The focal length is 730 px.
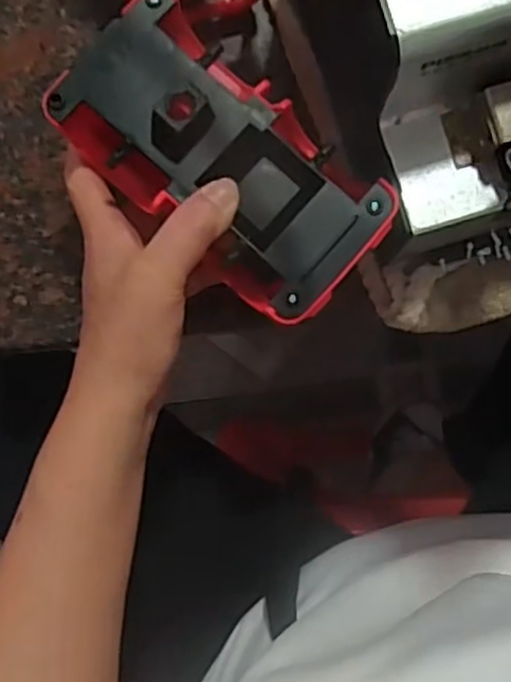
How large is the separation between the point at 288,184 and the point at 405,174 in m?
0.054

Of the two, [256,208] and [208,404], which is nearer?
[256,208]

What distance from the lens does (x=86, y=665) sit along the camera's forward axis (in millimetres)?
311

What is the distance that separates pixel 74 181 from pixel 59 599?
0.629 ft

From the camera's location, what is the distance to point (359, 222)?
328mm

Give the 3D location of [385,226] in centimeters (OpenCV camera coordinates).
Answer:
(5.9, -5.2, 32.9)

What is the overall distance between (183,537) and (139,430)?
0.145 metres

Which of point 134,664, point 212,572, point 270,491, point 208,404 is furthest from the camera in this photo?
point 208,404

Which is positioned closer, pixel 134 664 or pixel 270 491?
pixel 134 664

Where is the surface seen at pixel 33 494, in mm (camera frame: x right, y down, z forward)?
(-97, 67, 324)

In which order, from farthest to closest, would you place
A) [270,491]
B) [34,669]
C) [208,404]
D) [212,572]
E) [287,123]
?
1. [208,404]
2. [270,491]
3. [212,572]
4. [287,123]
5. [34,669]

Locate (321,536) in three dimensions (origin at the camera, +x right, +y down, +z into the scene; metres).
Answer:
(0.047, 0.140, 0.516)

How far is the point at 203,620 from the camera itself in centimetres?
43.3

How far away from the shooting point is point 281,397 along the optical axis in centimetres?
109.1

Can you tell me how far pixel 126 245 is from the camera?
1.086 feet

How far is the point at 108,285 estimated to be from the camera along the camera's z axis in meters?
0.327

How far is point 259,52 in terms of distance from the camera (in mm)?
424

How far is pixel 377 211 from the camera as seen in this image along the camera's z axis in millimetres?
328

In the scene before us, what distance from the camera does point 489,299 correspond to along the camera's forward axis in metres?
0.396

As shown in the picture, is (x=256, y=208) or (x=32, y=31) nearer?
(x=256, y=208)

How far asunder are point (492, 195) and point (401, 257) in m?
0.078

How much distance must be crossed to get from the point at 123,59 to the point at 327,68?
125 millimetres

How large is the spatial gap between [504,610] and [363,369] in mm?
853
